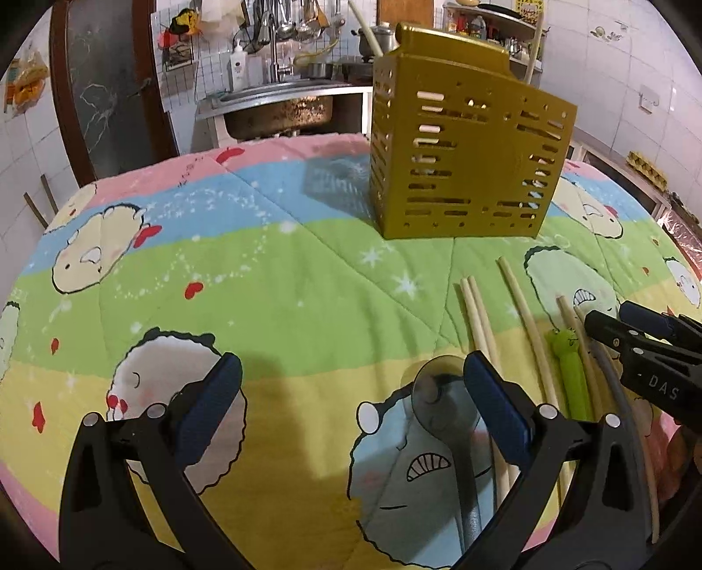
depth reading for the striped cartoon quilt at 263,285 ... 0.161m
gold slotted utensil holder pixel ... 464,148
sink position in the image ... 280,109
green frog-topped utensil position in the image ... 571,369
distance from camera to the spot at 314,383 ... 0.122m
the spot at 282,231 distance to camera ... 0.194m
